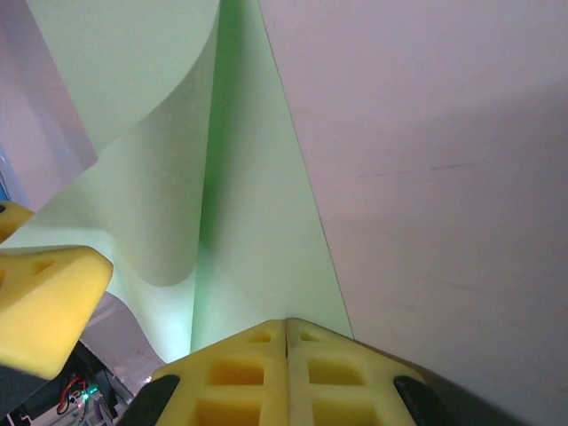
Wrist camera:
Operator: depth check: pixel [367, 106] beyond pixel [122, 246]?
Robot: nope
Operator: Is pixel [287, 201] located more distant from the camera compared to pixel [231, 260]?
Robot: nope
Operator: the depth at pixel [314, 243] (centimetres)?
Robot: 7.5cm
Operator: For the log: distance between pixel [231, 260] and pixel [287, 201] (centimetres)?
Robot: 3.4cm
